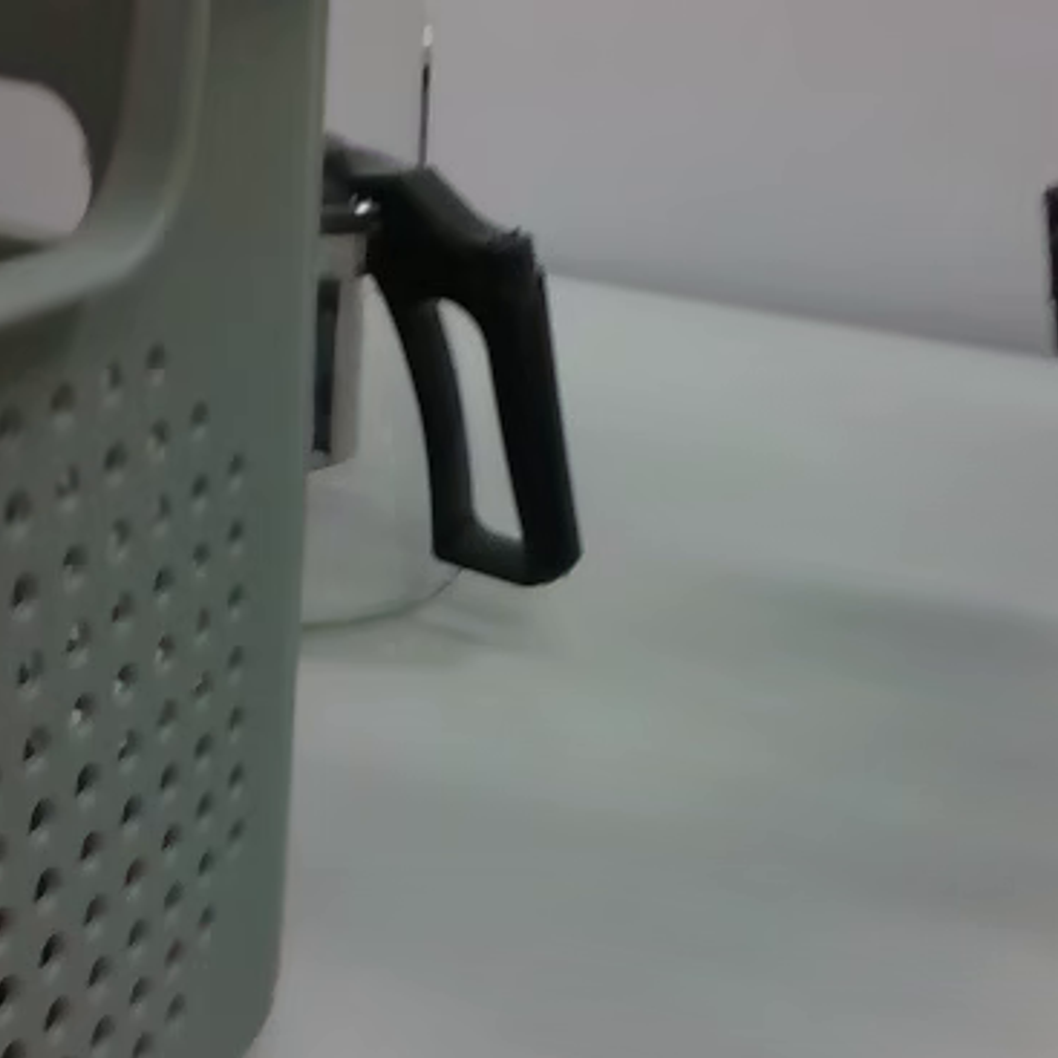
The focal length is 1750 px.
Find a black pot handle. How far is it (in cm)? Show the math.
Position in the image: (433, 252)
Opposite edges: (420, 168), (536, 582)
Size in pixels = √((536 − 420)² + (582 − 168)²) = 430 px
Real size ≈ 10.8 cm
Depth = focal length × real size ÷ size in pixels = 1750 × 10.8 ÷ 430 = 44.0 cm
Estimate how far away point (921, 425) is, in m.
0.68
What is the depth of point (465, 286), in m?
0.43
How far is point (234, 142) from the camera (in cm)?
22.2
